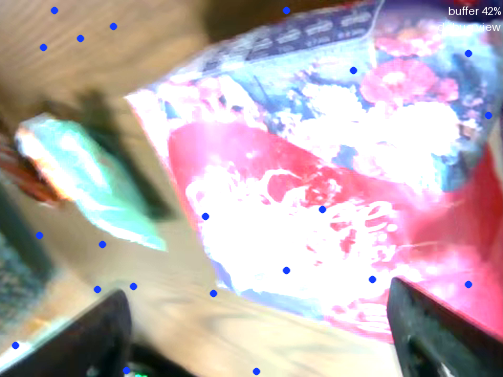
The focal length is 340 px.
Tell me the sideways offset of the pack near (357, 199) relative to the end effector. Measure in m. The side offset from the fingertips to the pack near (357, 199) works out to 0.031 m to the right.
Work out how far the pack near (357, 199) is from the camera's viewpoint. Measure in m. The pack near (357, 199) sits 0.097 m from the camera.
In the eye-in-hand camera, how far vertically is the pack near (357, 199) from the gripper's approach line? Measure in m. Relative to where the jaws point in the wrist view, the pack near (357, 199) is 0.028 m up.
